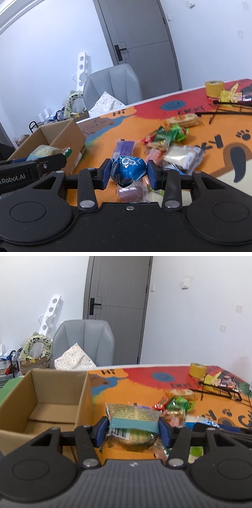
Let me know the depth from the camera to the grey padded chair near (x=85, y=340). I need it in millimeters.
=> 1076 mm
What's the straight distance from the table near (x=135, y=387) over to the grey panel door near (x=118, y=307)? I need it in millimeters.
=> 1688 mm
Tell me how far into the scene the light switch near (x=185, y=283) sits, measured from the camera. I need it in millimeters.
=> 1084 mm
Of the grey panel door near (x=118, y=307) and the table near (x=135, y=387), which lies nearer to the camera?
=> the table
